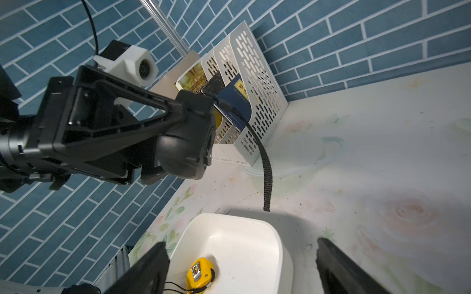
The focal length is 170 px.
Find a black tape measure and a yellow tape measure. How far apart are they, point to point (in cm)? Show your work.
Black tape measure: at (184, 157), depth ≈ 13.8 cm
Yellow tape measure: at (200, 274), depth ≈ 33.2 cm
Difference across the image ≈ 22.6 cm
Depth difference = 33.2 - 13.8 = 19.4 cm
Distance = sqrt(difference across the image^2 + depth difference^2) = sqrt(22.6^2 + 19.4^2) = 29.8 cm
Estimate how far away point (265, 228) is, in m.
0.259
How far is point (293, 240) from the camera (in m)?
0.285
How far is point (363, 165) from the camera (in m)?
0.297
